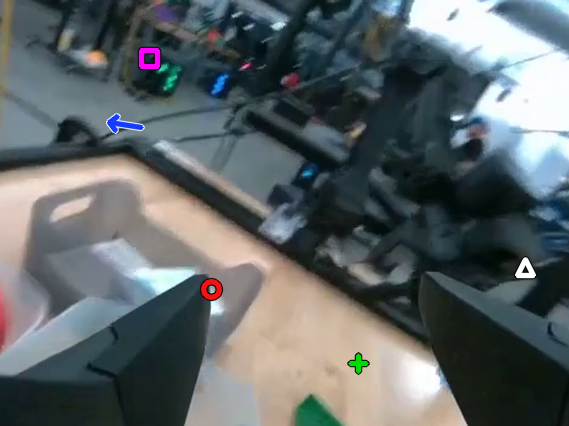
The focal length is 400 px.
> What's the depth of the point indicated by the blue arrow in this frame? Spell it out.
three hundred twenty-two centimetres
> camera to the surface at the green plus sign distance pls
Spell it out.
fifty-two centimetres
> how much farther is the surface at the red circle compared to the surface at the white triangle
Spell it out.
seven centimetres
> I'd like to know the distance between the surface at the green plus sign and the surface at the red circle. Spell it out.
twenty-three centimetres
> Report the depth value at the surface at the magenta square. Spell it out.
four hundred fifty-three centimetres
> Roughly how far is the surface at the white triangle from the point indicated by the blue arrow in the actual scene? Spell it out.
three hundred forty centimetres
